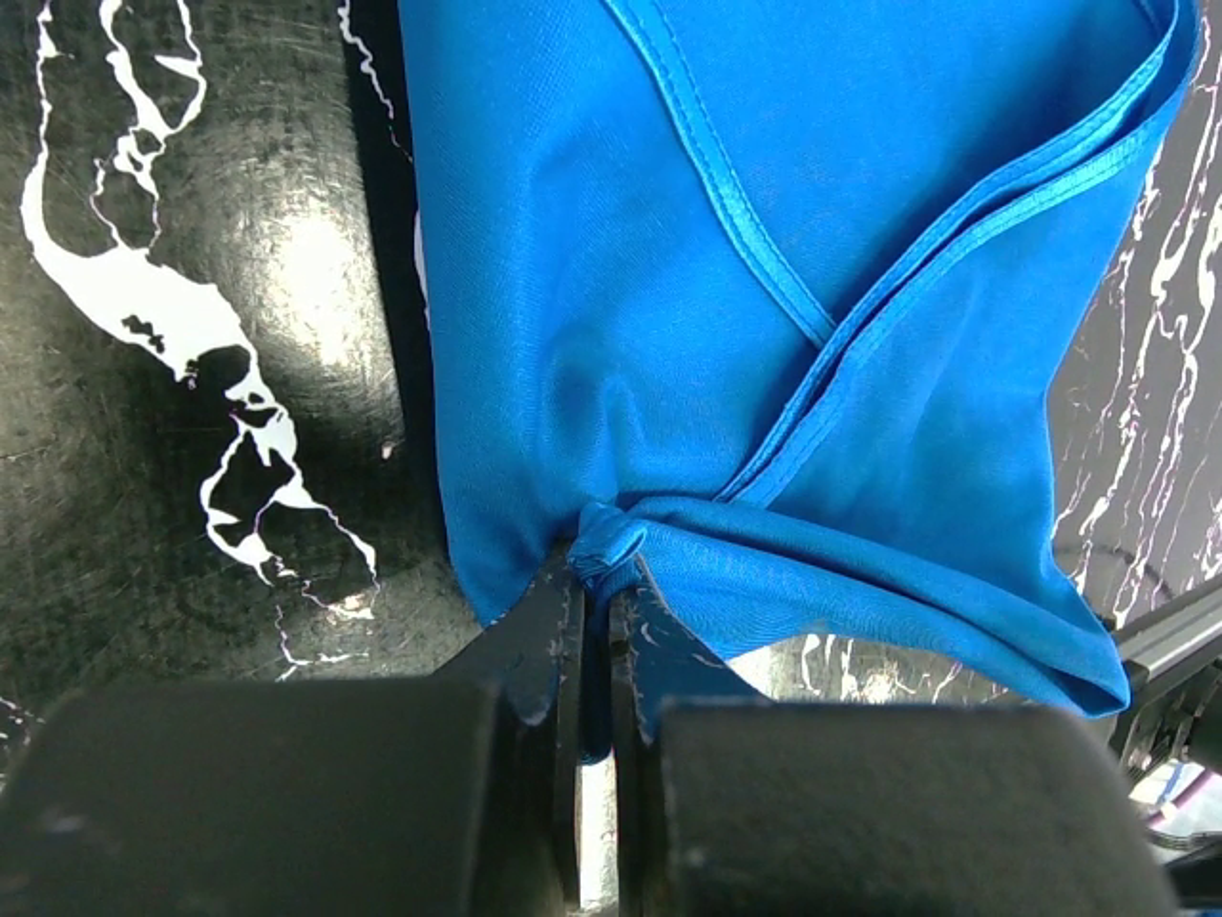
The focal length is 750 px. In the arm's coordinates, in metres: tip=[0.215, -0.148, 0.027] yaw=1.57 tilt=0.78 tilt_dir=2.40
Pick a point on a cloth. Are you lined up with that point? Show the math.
Cloth: pixel (766, 256)
Spot straight below the gripper: (553, 527)
Error right in the image ≈ 0.047 m
Error up in the image ≈ 0.058 m
Image right, in the arm's axes = (cos(yaw), sin(yaw)) = (cos(1.57), sin(1.57)) = (0.001, 1.000)
Image up, in the arm's axes = (-sin(yaw), cos(yaw)) = (-1.000, 0.001)
Move = error right × image right + error up × image up = 0.047 × (0.001, 1.000) + 0.058 × (-1.000, 0.001) = (-0.058, 0.047) m
Goal = tip + move = (0.215, -0.148) + (-0.058, 0.047) = (0.157, -0.101) m
Length of the move = √((-0.058)² + 0.047²) = 0.075 m
Lined up (within 0.02 m)? 0.075 ≥ 0.02, so no
